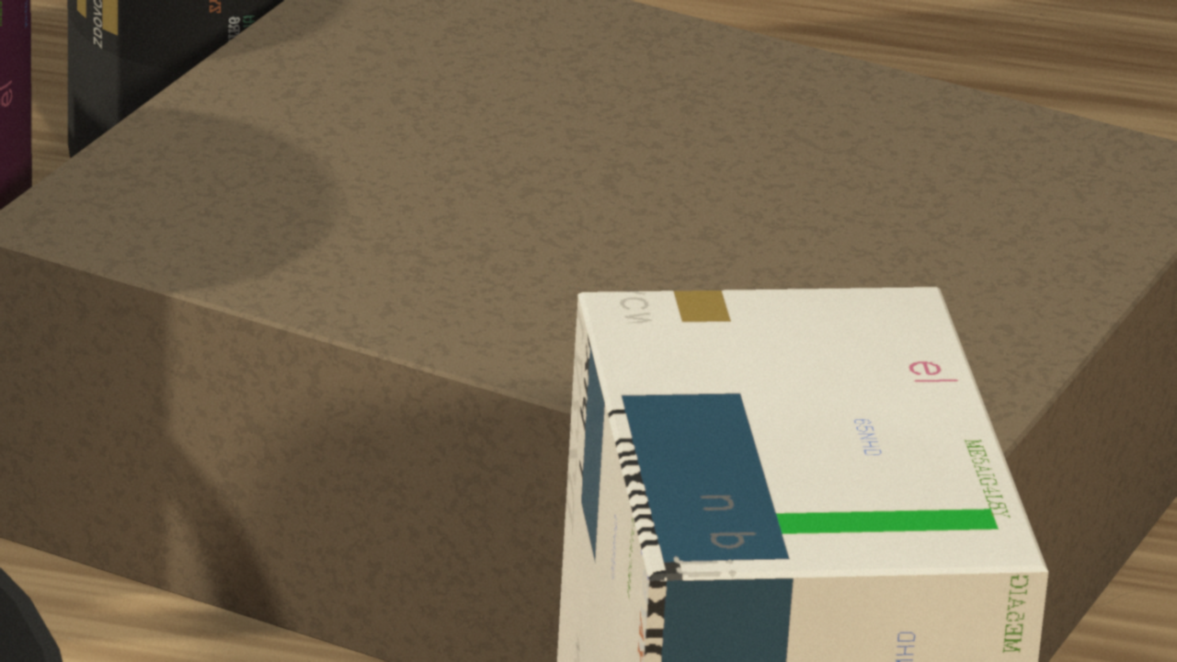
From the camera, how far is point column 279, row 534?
About 41.0 inches.
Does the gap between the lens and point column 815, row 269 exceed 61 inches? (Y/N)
N.
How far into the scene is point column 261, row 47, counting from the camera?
Close to 44.6 inches.
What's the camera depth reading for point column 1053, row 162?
About 43.4 inches.
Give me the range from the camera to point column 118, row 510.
41.8 inches, roughly.
